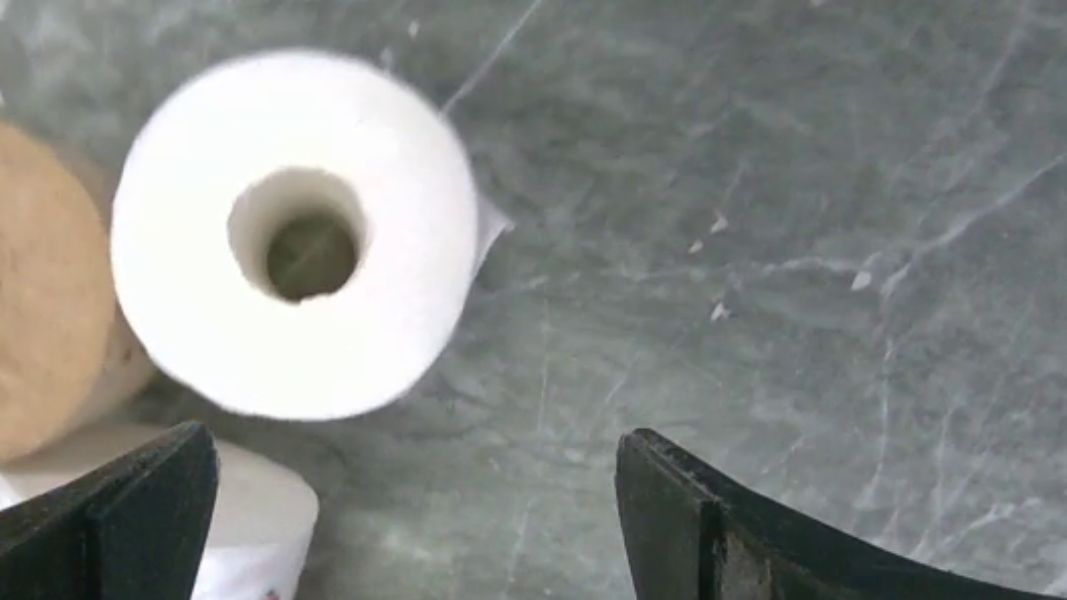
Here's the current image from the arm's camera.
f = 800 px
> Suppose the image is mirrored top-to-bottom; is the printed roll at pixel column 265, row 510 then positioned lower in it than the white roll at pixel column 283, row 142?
No.
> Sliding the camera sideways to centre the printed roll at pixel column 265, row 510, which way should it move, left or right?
Left.
